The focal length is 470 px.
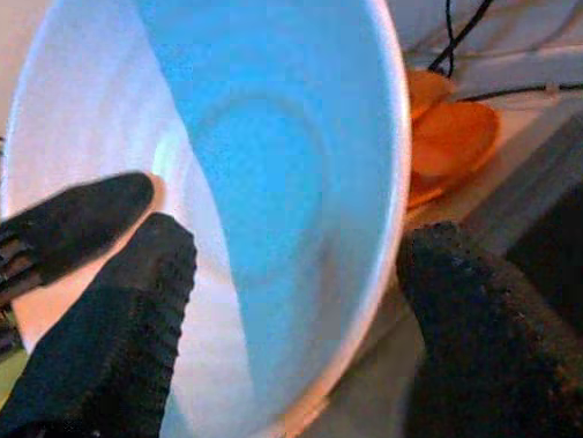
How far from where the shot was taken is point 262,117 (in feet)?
0.57

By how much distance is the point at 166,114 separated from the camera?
19.7 cm

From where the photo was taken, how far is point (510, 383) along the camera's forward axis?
0.07 m

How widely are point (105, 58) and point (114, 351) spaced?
0.16 metres

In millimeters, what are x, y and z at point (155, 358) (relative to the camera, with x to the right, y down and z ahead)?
(-22, 22, 72)

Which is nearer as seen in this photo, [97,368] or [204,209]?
[97,368]

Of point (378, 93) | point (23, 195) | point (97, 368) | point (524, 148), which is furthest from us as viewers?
point (524, 148)

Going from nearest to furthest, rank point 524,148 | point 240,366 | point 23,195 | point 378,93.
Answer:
1. point 378,93
2. point 240,366
3. point 23,195
4. point 524,148

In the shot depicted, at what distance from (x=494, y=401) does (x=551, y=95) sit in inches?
17.49

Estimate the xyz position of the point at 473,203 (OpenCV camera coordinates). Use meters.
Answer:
(0.121, -0.010, 0.314)

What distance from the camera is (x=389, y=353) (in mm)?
214

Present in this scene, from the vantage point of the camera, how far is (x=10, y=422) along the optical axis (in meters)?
0.06

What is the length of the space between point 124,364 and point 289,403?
2.15 inches

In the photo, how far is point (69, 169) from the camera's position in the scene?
19.4cm

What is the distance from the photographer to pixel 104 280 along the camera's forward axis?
7.5 centimetres

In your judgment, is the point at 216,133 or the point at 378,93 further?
the point at 216,133

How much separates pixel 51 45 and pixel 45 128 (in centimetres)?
3.4

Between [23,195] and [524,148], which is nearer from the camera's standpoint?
[23,195]

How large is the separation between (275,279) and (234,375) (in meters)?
0.04

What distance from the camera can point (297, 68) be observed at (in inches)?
5.94

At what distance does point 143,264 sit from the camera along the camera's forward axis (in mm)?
79

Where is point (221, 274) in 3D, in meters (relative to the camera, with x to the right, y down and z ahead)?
(-0.029, 0.022, 0.186)

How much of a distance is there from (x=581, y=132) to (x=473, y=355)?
0.35m
